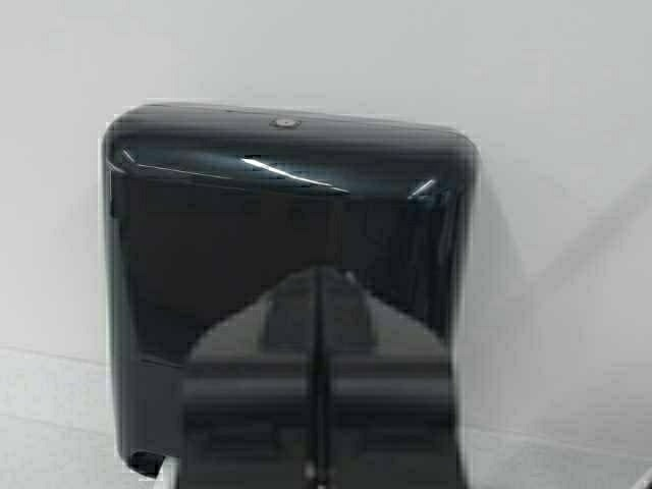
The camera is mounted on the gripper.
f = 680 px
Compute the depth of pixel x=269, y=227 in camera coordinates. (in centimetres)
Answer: 50.8cm
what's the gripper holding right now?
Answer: nothing that i can see
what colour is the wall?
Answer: white or light grey
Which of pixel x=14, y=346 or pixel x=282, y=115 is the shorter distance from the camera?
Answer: pixel x=282, y=115
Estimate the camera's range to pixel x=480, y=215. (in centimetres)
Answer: 64.0cm
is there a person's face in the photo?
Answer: no
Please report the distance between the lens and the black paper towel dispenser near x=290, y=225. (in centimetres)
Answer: 50.4cm
